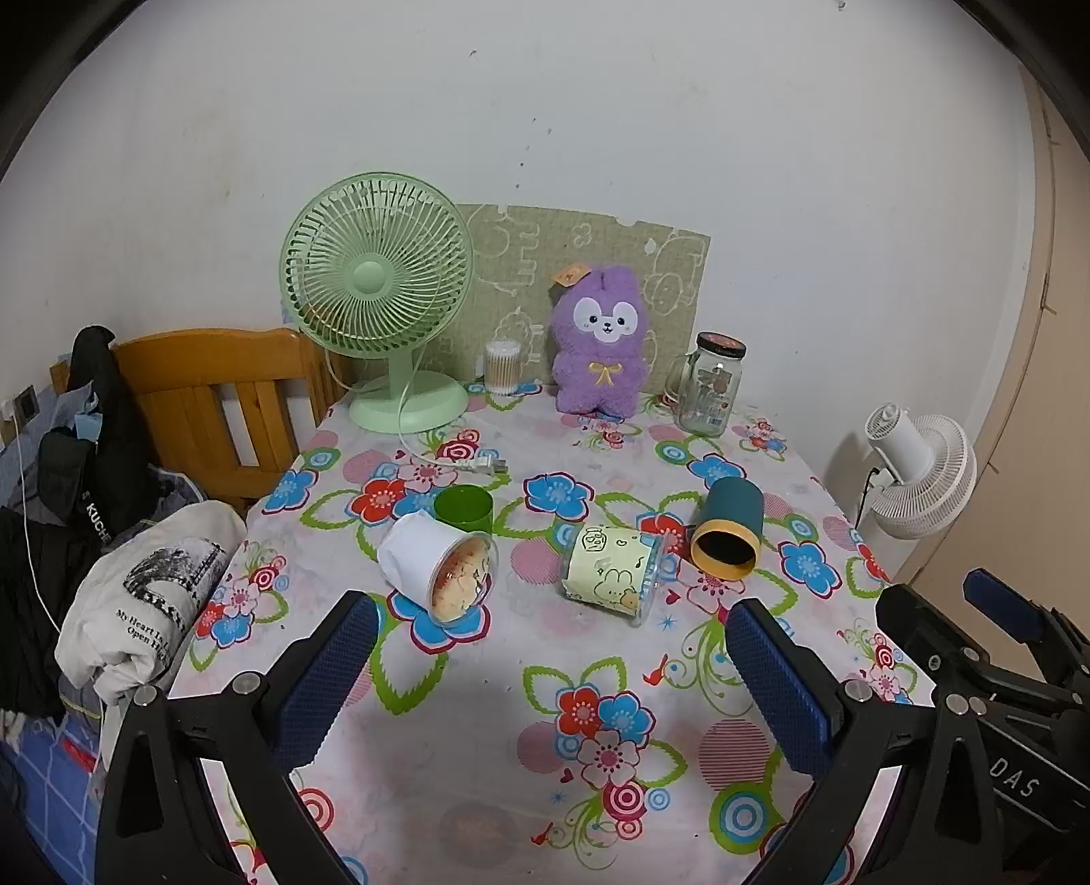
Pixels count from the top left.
(1) In Hebrew reading order, which of the green fan or the purple plush would be read last?
Solution: the green fan
(2) If the green fan were nudged slightly to the right in the image, would the gap between it and the purple plush in the photo shrink?
Solution: yes
(3) In the OpenGL convention, where the camera looks down the negative z axis, which object has the more negative z value, the purple plush or the green cup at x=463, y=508?
Solution: the purple plush
